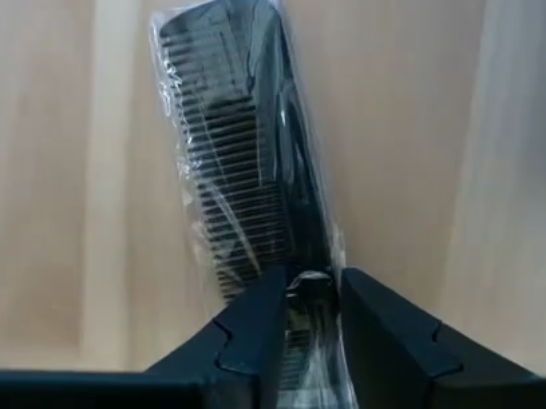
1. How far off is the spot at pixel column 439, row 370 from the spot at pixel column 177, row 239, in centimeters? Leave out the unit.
5.9
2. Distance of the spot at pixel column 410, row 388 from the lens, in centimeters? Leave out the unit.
6.3
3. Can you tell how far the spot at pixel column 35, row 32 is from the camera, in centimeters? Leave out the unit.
9.3
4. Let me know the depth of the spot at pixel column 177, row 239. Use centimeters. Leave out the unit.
9.6
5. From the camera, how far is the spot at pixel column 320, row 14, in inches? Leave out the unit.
3.6
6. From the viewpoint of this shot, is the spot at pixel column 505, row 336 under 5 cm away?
No
